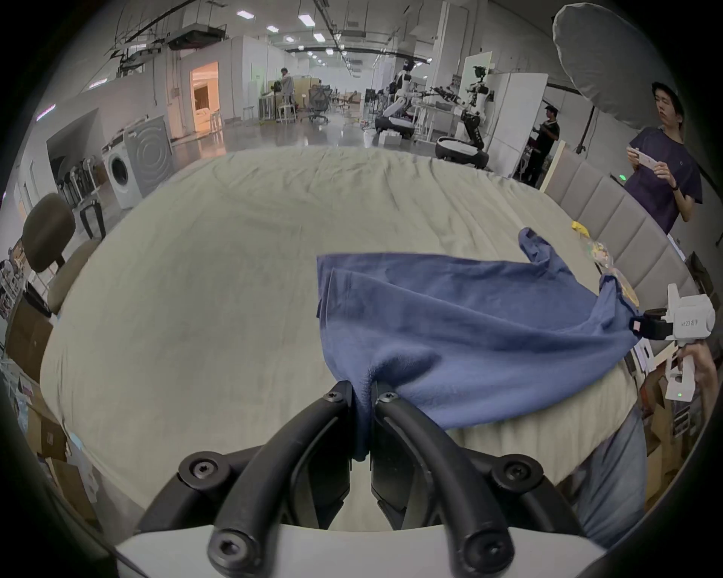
Query: How far from the camera would you say the spot at pixel (x=193, y=163) is? (Unit: centimeters)
Result: Estimated at 68.3 cm.
Query: Guess how far the spot at pixel (x=372, y=128) is from the lens. (Unit: centimeters)
Result: Depth: 344.7 cm.
Query: How far does the spot at pixel (x=322, y=205) sit from the spot at pixel (x=372, y=128)? (Unit: centimeters)
Result: Close to 426.1 cm.
Query: the depth at the spot at pixel (x=402, y=408)? (Unit: centimeters)
Result: About 7.8 cm from the camera.
Query: Need depth of the spot at pixel (x=239, y=382) from the camera. (Unit: centimeters)
Result: Depth: 19.5 cm.
Query: At what distance from the camera does the spot at pixel (x=322, y=205) appear? (Unit: centimeters)
Result: Depth: 43.1 cm.
